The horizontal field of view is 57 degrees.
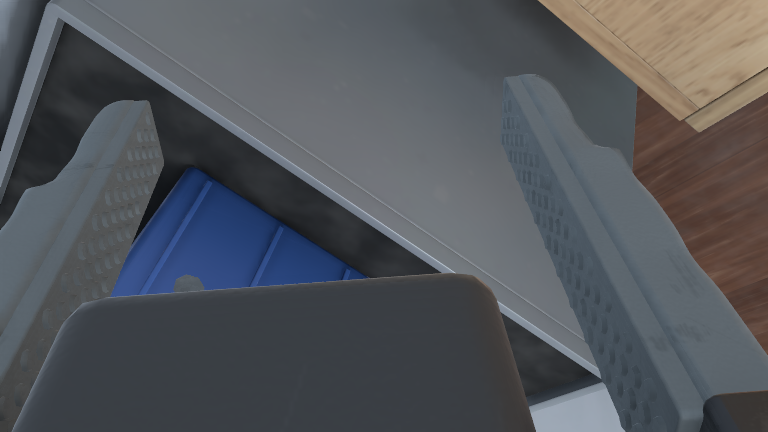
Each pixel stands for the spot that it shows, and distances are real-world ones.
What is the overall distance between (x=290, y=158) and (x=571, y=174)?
333mm

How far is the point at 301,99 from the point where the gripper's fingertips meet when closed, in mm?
312

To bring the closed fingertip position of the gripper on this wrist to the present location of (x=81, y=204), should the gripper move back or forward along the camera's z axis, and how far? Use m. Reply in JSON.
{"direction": "back", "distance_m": 0.043}

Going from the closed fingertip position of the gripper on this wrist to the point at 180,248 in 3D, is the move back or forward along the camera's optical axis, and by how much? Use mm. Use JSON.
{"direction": "forward", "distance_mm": 282}

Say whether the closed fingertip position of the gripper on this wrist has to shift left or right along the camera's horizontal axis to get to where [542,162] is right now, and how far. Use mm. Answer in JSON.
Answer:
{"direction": "right", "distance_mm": 43}

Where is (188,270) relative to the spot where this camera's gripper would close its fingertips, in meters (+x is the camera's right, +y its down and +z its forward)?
(-0.111, 0.057, 0.278)

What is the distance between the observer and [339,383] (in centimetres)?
4.3

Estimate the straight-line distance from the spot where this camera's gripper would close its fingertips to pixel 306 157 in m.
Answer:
0.287

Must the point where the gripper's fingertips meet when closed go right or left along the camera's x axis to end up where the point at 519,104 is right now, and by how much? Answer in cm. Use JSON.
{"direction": "right", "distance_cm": 4.1}

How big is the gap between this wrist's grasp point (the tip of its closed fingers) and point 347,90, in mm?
340

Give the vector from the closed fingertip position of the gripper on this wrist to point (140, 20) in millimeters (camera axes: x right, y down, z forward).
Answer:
(-134, -95, 259)

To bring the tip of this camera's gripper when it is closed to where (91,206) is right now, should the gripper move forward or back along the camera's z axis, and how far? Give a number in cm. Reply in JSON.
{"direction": "back", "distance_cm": 4.4}

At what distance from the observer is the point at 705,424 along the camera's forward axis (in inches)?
3.15

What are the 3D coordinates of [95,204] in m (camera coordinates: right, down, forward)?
(-0.051, -0.002, 0.124)

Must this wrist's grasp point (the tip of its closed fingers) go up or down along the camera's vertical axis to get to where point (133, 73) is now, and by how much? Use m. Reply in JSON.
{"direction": "up", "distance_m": 0.065}

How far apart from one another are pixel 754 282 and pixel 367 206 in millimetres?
1640

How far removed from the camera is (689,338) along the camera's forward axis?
0.290 feet

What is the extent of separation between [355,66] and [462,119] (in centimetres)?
10.0

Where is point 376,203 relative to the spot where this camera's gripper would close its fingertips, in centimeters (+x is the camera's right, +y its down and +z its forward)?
(0.8, 1.4, 30.1)

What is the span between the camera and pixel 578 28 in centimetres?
50.9
